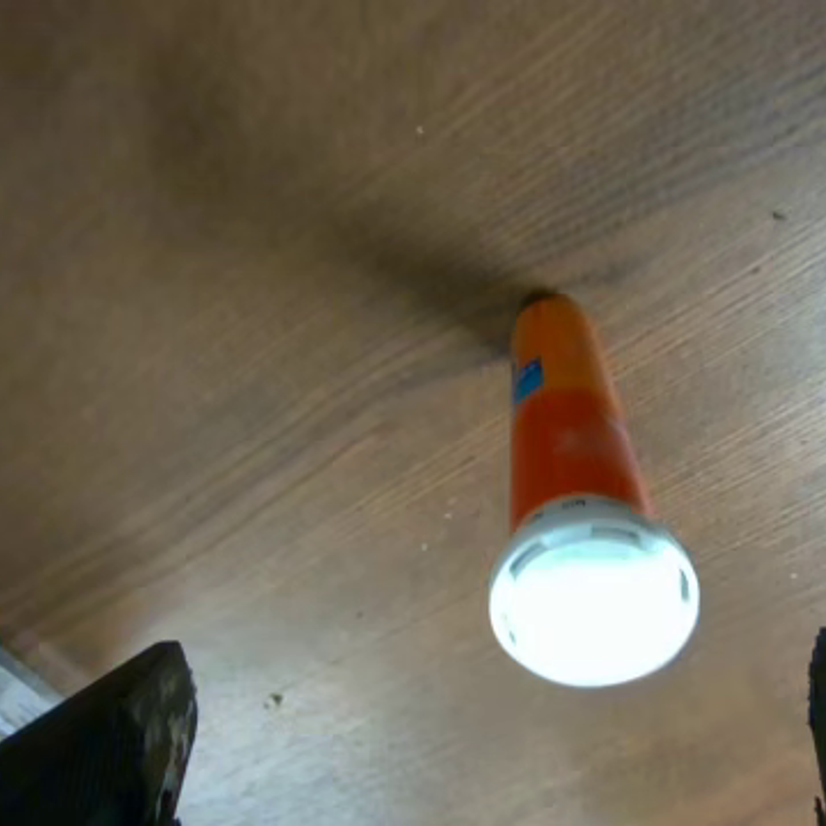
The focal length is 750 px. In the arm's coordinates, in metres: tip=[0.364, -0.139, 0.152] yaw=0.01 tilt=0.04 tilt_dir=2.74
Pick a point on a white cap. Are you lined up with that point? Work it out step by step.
White cap: at (595, 583)
Spot straight below the gripper: (496, 318)
Error right in the image: about 0.018 m
Error up in the image: about -0.003 m
Image right, in the arm's axes = (cos(yaw), sin(yaw)) = (cos(0.01), sin(0.01)) = (1.000, 0.010)
Image up, in the arm's axes = (-sin(yaw), cos(yaw)) = (-0.010, 1.000)
Move = error right * image right + error up * image up = 0.018 * (1.000, 0.010) + (-0.003) * (-0.010, 1.000) = (0.018, -0.003) m
Target = tip + move = (0.364, -0.139) + (0.018, -0.003) = (0.382, -0.142) m
Length of the move = sqrt(0.018^2 + (-0.003)^2) = 0.018 m
Lined up (within 0.02 m)? 0.018 < 0.02, so yes
